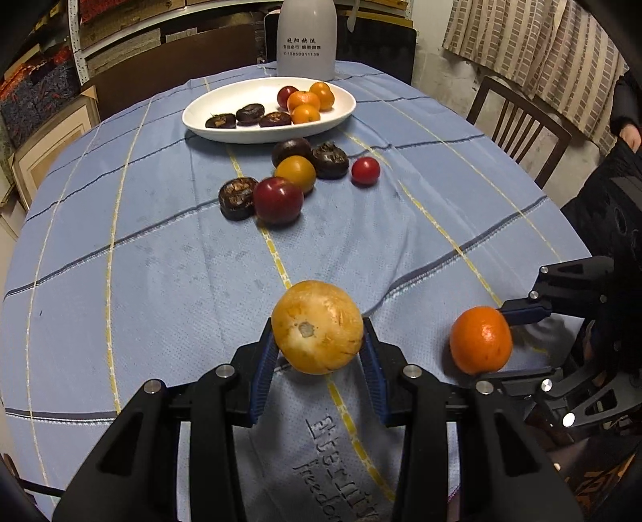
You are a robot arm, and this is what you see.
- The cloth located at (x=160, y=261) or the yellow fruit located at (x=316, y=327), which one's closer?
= yellow fruit
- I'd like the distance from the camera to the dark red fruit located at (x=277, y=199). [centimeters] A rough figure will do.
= 18
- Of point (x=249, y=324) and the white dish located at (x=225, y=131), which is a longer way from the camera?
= white dish located at (x=225, y=131)
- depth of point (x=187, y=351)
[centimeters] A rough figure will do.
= 14
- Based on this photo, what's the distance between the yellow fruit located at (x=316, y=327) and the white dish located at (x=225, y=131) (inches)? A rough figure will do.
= 9
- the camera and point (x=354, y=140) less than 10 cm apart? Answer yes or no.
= No.
